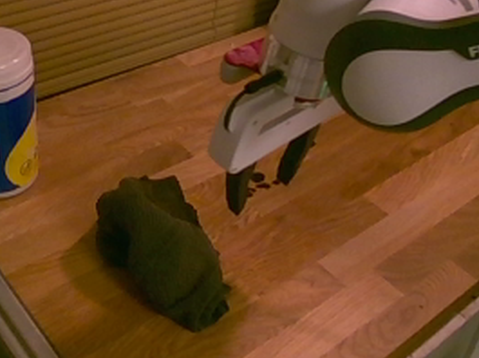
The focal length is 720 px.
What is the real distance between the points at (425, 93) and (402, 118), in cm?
2.8
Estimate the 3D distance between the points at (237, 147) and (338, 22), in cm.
14.9
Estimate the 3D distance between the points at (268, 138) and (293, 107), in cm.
4.1
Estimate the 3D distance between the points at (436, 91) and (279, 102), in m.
0.18
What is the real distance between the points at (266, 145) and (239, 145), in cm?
5.1
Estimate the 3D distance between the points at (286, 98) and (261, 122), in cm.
3.6
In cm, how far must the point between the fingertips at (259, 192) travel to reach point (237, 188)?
6.7
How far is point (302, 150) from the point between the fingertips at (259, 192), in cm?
6.9
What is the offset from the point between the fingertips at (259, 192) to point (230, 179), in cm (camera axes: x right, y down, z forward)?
-3.6, -2.2, -5.6
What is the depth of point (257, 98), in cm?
67.9
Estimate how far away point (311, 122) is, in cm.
76.7
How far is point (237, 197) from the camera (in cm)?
77.4
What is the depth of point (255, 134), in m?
0.69
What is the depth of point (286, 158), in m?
0.83
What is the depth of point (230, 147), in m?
0.68
